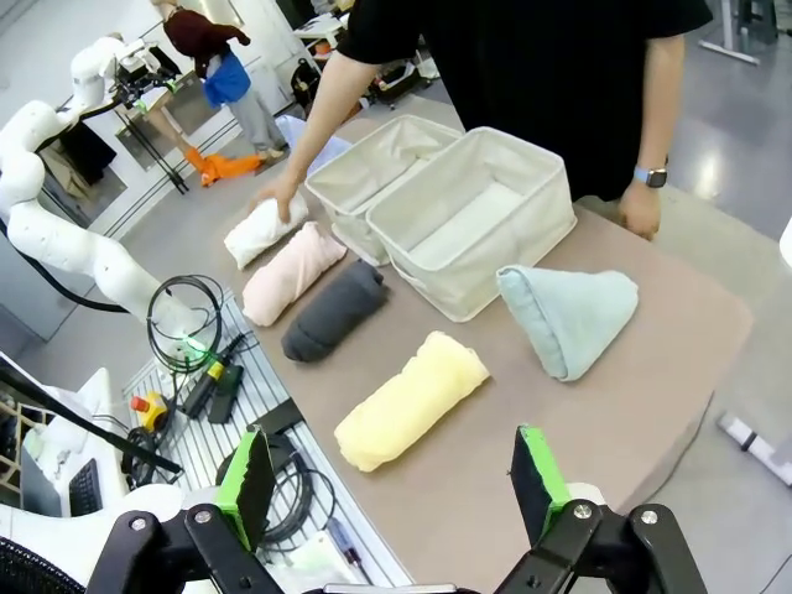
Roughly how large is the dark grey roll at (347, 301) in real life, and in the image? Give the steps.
Actual size ≈ 21.5 cm
Opposite edges: (288, 357), (379, 272)
Apparent size = √((379 − 288)² + (357 − 272)²) = 125 px
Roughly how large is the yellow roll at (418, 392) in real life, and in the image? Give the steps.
Actual size ≈ 22.2 cm
Opposite edges: (346, 459), (467, 347)
Apparent size = √((467 − 346)² + (459 − 347)²) = 165 px
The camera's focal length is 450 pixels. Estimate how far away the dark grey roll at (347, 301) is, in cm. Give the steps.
Depth = focal length × actual size / apparent size = 450 × 21.5 / 125 = 77.4 cm
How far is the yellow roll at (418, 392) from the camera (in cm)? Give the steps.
Depth = focal length × actual size / apparent size = 450 × 22.2 / 165 = 60.5 cm
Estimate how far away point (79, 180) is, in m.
3.279
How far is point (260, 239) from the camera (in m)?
0.995
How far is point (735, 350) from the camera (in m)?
0.487
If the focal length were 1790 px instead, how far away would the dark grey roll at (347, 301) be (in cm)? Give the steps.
Depth = focal length × actual size / apparent size = 1790 × 21.5 / 125 = 307.9 cm
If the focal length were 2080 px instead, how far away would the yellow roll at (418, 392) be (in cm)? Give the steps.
Depth = focal length × actual size / apparent size = 2080 × 22.2 / 165 = 279.9 cm
